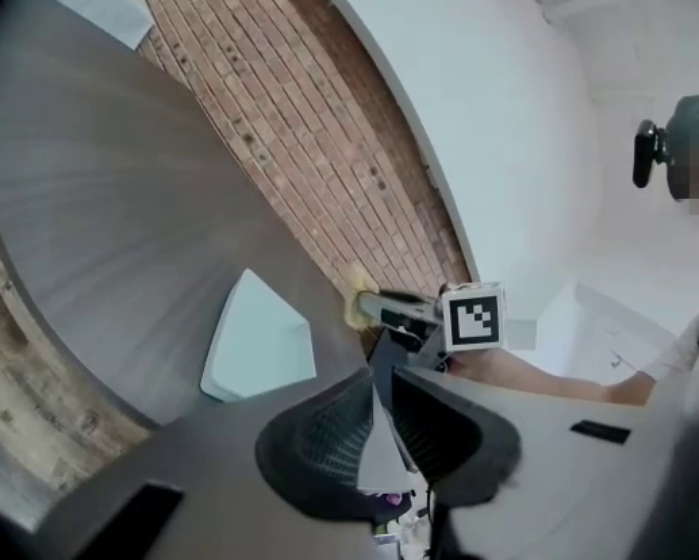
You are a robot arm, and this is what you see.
The spot at pixel (280, 211) or the spot at pixel (225, 222), farther from camera? the spot at pixel (280, 211)
Give me the direct distance from the spot at pixel (280, 211) to the spot at pixel (399, 414). A rough figure will do. 85 centimetres
Give me the direct distance from the spot at pixel (438, 222) to the spot at pixel (479, 252). A rough figure will do. 27 centimetres
How far is the spot at pixel (353, 219) from where the picture was taken? A rough figure will do. 87 centimetres
Camera-to-spot at pixel (479, 252) range? A rough figure will do. 92 centimetres
